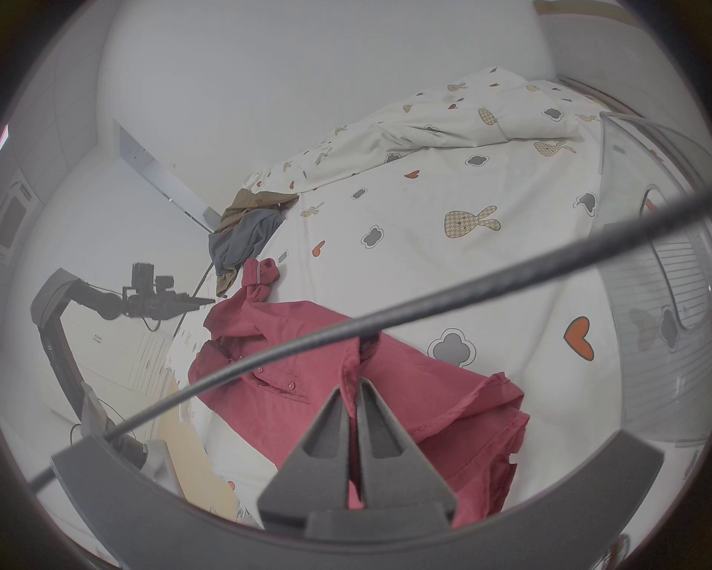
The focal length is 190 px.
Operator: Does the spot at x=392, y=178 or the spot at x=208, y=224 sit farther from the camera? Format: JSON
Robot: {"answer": "spot at x=208, y=224"}
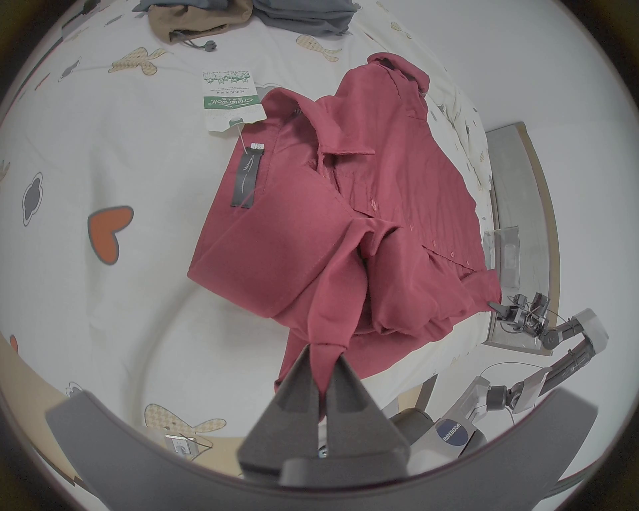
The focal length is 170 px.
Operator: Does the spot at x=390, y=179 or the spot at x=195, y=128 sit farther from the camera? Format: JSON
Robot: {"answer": "spot at x=390, y=179"}
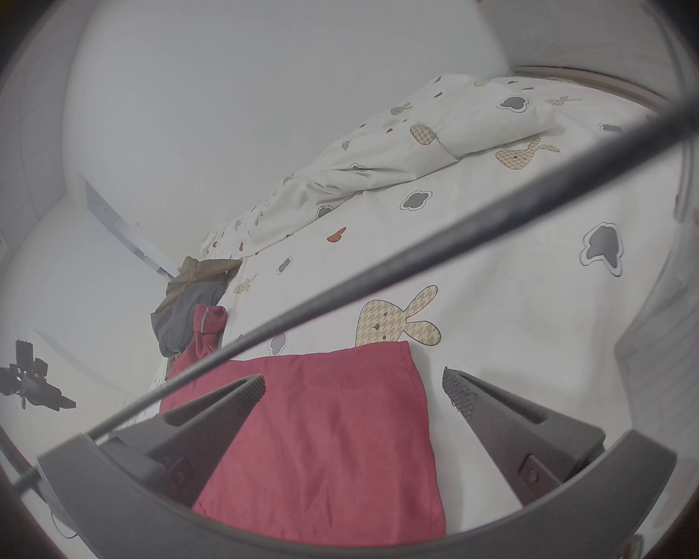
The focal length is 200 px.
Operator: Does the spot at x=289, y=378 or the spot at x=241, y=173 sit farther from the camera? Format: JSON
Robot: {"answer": "spot at x=241, y=173"}
